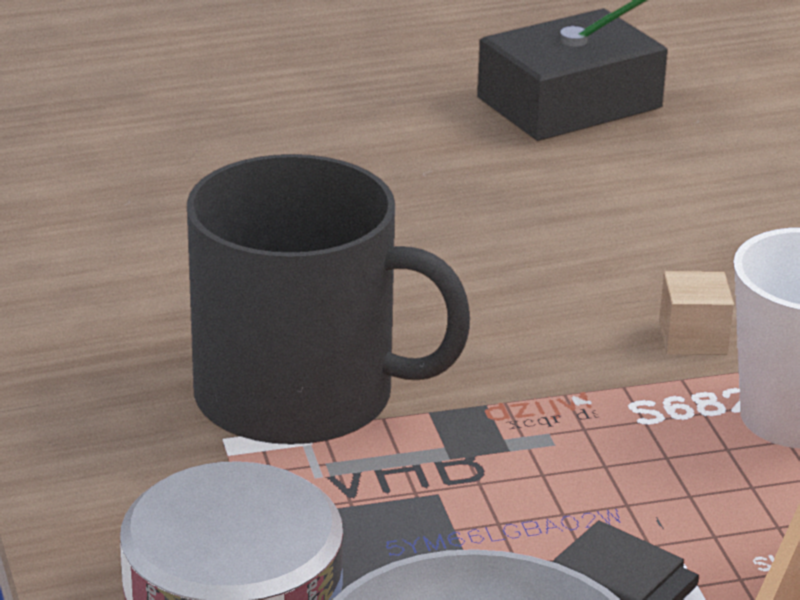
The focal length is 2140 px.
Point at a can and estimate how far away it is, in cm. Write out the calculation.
Location: (232, 537)
Opposite edges: (121, 531), (341, 531)
Apparent span = 341 - 121 = 220 px
Real span ≈ 8.4 cm
Distance from the camera = focal length * real span / apparent span = 2140 * 8.4 / 220 = 81.7 cm
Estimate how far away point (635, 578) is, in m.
0.831
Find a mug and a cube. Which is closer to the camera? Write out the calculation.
Mug: pixel (302, 310), depth ≈ 88.6 cm
Cube: pixel (696, 313), depth ≈ 97.9 cm
Compare the depths: 88.6 < 97.9
Closer to the camera: mug
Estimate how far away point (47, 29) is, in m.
1.278
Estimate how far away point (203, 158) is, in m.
1.144
